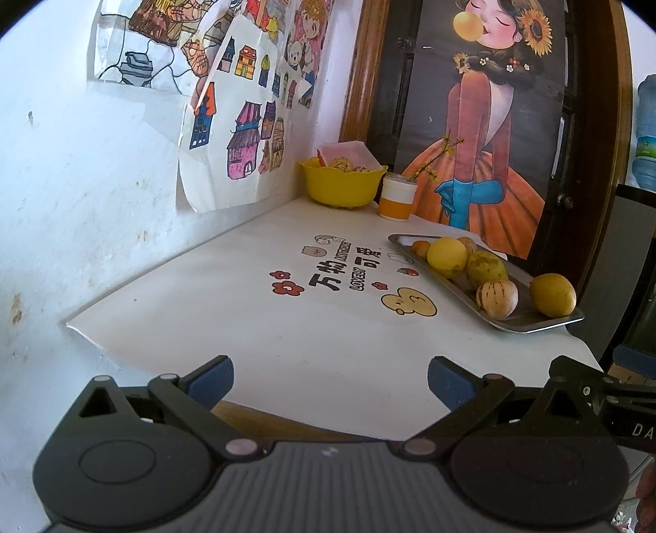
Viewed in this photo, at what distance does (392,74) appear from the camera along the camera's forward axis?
883mm

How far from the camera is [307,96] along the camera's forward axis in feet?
2.075

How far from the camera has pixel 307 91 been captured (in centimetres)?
62.1

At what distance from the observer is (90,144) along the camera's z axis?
0.520ft

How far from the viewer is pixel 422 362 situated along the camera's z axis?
0.212 meters

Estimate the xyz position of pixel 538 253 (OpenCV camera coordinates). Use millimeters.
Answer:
(821, -61, 983)

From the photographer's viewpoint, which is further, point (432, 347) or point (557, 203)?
point (557, 203)

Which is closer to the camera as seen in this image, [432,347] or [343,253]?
[432,347]

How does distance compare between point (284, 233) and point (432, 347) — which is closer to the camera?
point (432, 347)

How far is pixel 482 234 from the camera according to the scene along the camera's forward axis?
1.011 metres

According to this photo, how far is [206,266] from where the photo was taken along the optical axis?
11.86 inches

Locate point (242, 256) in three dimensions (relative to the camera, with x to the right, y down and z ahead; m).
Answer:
(-0.098, -0.012, 0.343)

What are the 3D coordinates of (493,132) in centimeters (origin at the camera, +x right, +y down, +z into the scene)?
(57.7, -48.0, 87.7)

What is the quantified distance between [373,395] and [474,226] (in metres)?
1.000

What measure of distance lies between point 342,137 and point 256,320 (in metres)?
0.694

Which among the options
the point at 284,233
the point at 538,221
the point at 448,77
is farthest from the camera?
the point at 538,221

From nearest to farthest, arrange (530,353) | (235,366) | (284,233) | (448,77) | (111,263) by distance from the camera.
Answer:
(235,366), (111,263), (530,353), (284,233), (448,77)

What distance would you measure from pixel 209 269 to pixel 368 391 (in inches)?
7.96

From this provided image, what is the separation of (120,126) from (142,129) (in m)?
0.029

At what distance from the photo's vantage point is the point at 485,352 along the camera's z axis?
237mm

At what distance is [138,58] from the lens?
16.8 centimetres

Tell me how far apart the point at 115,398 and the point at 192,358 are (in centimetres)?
11.2

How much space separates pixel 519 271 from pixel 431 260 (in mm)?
190
